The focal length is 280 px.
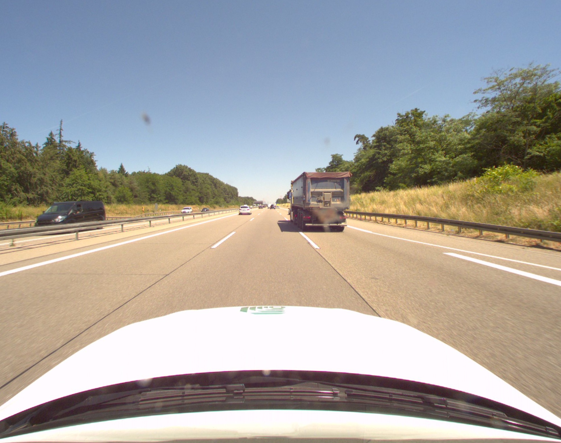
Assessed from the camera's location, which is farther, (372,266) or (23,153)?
(23,153)

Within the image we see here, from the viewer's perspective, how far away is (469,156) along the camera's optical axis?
3559cm

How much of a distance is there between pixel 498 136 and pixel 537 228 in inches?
1102

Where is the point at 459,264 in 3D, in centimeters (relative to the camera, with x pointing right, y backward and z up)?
(434, -734, -103)

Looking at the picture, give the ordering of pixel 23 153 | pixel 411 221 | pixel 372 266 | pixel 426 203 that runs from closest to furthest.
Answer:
pixel 372 266, pixel 411 221, pixel 426 203, pixel 23 153

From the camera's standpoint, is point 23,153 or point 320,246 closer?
point 320,246

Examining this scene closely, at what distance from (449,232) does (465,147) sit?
1161 inches

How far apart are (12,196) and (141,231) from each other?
4281 centimetres

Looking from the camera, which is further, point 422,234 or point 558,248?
point 422,234

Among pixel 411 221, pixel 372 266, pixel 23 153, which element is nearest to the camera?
pixel 372 266

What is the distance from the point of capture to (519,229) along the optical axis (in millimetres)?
11156

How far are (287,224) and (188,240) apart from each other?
1098 centimetres

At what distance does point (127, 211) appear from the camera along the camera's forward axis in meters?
56.2

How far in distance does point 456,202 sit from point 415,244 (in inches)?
443

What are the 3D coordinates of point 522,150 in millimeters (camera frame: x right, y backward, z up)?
(25088, -30830, 7460)

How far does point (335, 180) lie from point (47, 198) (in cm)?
6044

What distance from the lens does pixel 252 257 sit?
8053 millimetres

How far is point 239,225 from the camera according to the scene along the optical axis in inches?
815

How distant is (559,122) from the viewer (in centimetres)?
3028

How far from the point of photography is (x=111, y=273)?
6.02 meters

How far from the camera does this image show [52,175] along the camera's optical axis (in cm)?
4861

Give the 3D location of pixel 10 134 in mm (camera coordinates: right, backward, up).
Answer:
(-46458, -43388, 14643)

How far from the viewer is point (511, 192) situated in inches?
623
